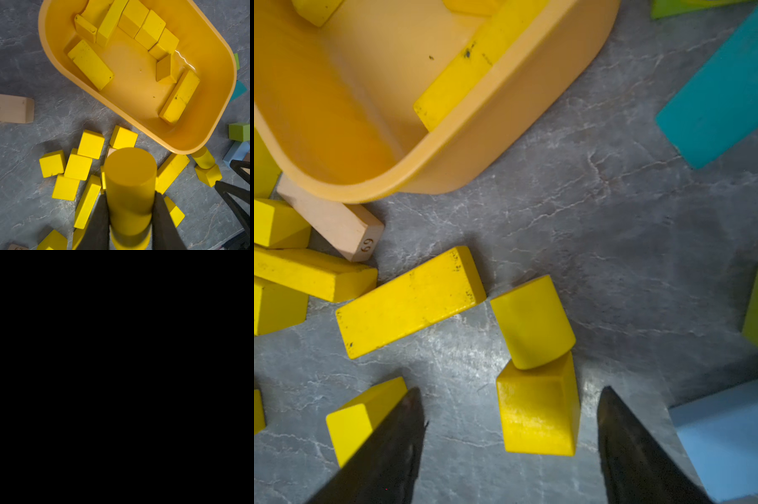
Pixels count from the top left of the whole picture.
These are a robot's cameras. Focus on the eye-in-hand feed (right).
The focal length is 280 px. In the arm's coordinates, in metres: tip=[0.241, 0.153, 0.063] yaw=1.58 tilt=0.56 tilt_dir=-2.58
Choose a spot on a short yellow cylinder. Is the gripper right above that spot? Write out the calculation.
Short yellow cylinder: at (532, 323)
Where the gripper would land: (526, 377)
Error right in the picture ≈ 0.002 m
Error up in the picture ≈ 0.020 m
Picture right, in the arm's axes = (cos(yaw), sin(yaw)) = (cos(1.58), sin(1.58)) = (-0.009, 1.000)
Picture up, in the arm's axes = (-sin(yaw), cos(yaw)) = (-1.000, -0.009)
Move = error right × picture right + error up × picture up = 0.002 × (-0.009, 1.000) + 0.020 × (-1.000, -0.009) = (-0.020, 0.002) m
New position = tip + move = (0.241, 0.153) + (-0.020, 0.002) = (0.221, 0.155) m
Length of the move = √((-0.020)² + 0.002²) = 0.02010 m
Lined up (within 0.02 m)? 0.02010 ≥ 0.02, so no
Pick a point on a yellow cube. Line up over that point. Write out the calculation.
Yellow cube: at (538, 410)
Where the gripper would land: (526, 377)
Error right in the picture ≈ 0.005 m
Error up in the picture ≈ -0.012 m
Picture right, in the arm's axes = (cos(yaw), sin(yaw)) = (cos(1.58), sin(1.58)) = (-0.009, 1.000)
Picture up, in the arm's axes = (-sin(yaw), cos(yaw)) = (-1.000, -0.009)
Move = error right × picture right + error up × picture up = 0.005 × (-0.009, 1.000) + (-0.012) × (-1.000, -0.009) = (0.012, 0.005) m
New position = tip + move = (0.241, 0.153) + (0.012, 0.005) = (0.253, 0.158) m
Length of the move = √(0.012² + 0.005²) = 0.013 m
Lined up before moving (within 0.02 m)? 0.013 < 0.02, so yes
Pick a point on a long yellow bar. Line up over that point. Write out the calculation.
Long yellow bar: at (410, 300)
Where the gripper would land: (526, 377)
Error right in the picture ≈ -0.068 m
Error up in the picture ≈ 0.023 m
Picture right, in the arm's axes = (cos(yaw), sin(yaw)) = (cos(1.58), sin(1.58)) = (-0.009, 1.000)
Picture up, in the arm's axes = (-sin(yaw), cos(yaw)) = (-1.000, -0.009)
Move = error right × picture right + error up × picture up = -0.068 × (-0.009, 1.000) + 0.023 × (-1.000, -0.009) = (-0.022, -0.068) m
New position = tip + move = (0.241, 0.153) + (-0.022, -0.068) = (0.219, 0.085) m
Length of the move = √((-0.022)² + (-0.068)²) = 0.071 m
Lined up before moving (within 0.02 m)? 0.071 ≥ 0.02, so no
